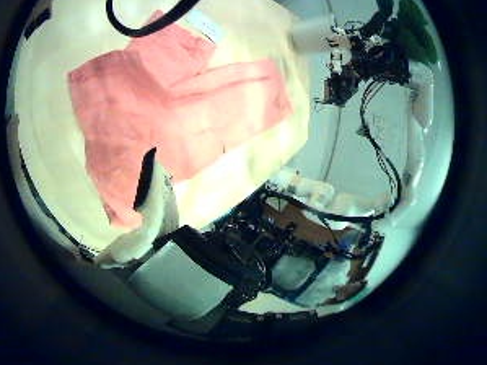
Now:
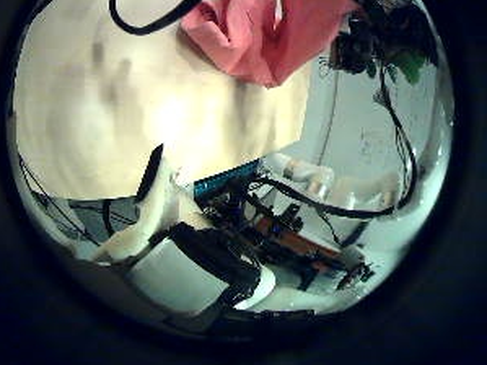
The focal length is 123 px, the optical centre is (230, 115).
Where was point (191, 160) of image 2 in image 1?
[201, 215]
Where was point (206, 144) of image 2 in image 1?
[208, 204]
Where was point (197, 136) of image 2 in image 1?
[199, 203]
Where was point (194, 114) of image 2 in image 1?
[191, 195]
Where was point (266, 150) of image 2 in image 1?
[268, 175]
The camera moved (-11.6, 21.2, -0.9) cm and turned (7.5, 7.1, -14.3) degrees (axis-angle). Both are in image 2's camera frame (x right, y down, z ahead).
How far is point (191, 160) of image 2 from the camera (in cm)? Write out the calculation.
In image 1: (201, 215)
Lens distortion: too large to triangulate
Depth by eye ≈ 26.1 cm
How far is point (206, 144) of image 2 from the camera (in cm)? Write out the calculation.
In image 1: (208, 204)
Lens distortion: too large to triangulate
Depth by eye ≈ 28.0 cm
